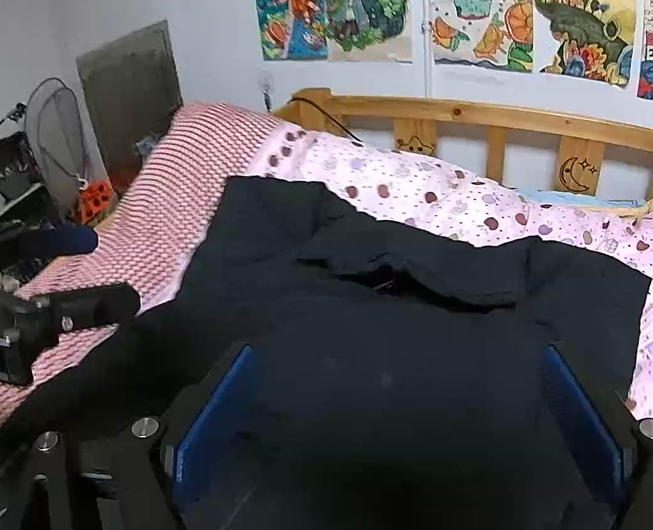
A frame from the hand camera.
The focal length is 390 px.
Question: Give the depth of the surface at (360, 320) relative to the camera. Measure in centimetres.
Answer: 34.7 cm.

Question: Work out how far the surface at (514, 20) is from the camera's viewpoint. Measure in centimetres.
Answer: 72.9 cm.

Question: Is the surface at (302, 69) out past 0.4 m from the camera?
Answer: Yes.

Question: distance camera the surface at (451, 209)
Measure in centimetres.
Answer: 51.6 cm.

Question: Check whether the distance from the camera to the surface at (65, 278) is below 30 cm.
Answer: No.

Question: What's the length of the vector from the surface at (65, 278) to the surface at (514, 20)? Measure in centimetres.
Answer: 104.7 cm.

